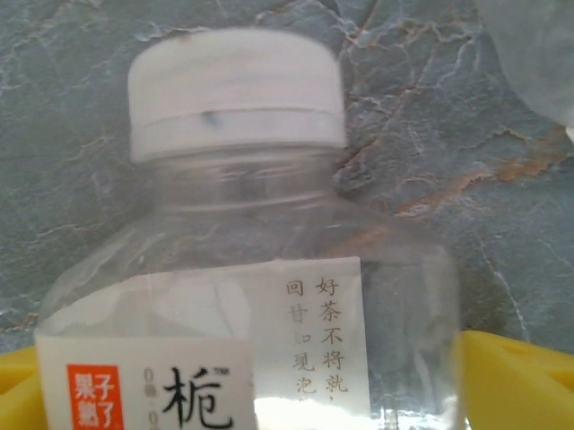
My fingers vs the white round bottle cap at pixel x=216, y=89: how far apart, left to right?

Left: 0.6 inches

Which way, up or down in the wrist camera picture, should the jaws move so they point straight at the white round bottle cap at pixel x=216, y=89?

Up

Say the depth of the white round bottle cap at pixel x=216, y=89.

3.1 inches

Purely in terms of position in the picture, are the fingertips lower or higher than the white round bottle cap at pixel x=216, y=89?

Lower

